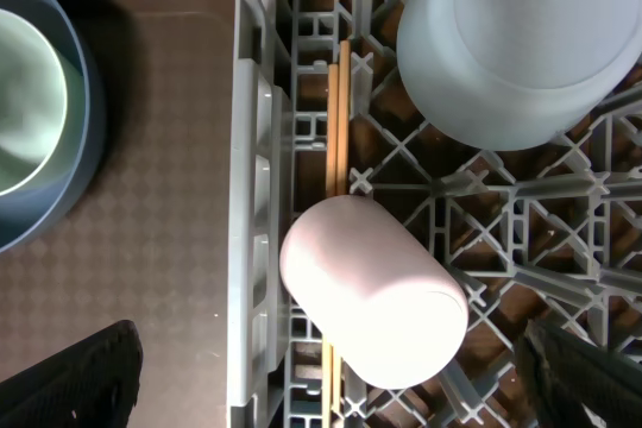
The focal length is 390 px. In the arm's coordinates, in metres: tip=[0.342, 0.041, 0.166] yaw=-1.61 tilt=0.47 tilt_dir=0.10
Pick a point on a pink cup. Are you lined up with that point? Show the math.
Pink cup: at (381, 297)
Spot straight below the gripper: (335, 301)
Error right in the image ≈ 0.018 m
Error up in the image ≈ 0.003 m
Image right, in the arm's axes = (cos(yaw), sin(yaw)) = (cos(-1.61), sin(-1.61)) = (-0.039, -0.999)
Image up, in the arm's axes = (-sin(yaw), cos(yaw)) = (0.999, -0.039)
Move = error right × image right + error up × image up = 0.018 × (-0.039, -0.999) + 0.003 × (0.999, -0.039) = (0.002, -0.018) m
Goal = tip + move = (0.342, 0.041) + (0.002, -0.018) = (0.344, 0.023) m
Distance to move = √(0.002² + (-0.018)²) = 0.018 m
Lined up (within 0.02 m)? 0.018 < 0.02, so yes
